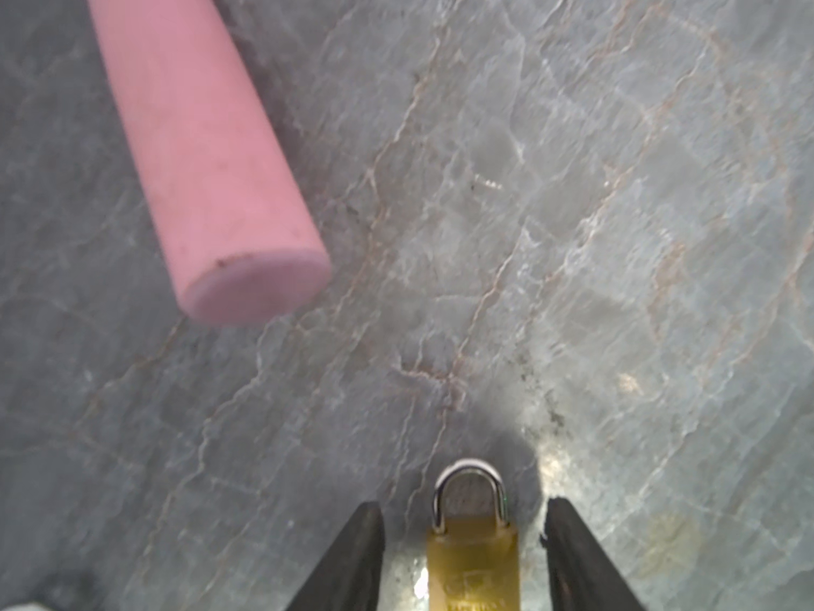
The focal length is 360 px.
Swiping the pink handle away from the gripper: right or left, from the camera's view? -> left
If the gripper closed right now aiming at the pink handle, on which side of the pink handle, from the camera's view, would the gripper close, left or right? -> right
